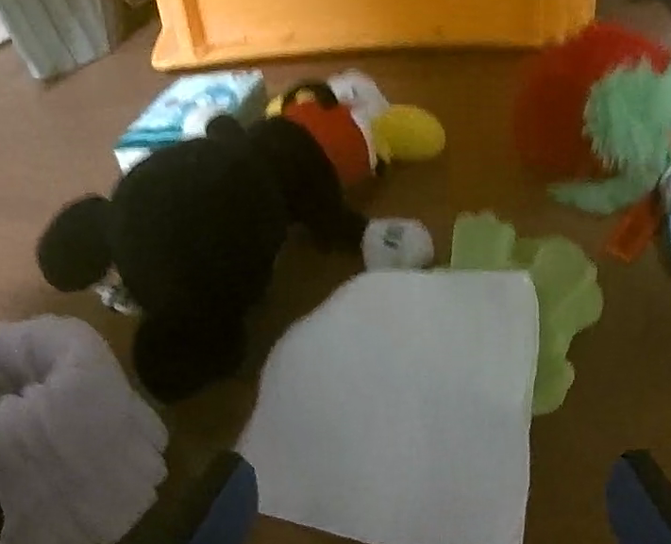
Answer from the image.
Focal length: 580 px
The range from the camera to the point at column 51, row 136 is thirty-five centimetres.
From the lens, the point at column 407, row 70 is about thirty-two centimetres away.
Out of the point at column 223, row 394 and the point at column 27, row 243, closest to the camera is the point at column 223, row 394.
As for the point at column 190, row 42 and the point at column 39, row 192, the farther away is the point at column 190, row 42.
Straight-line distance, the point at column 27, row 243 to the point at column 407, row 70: twenty-three centimetres.
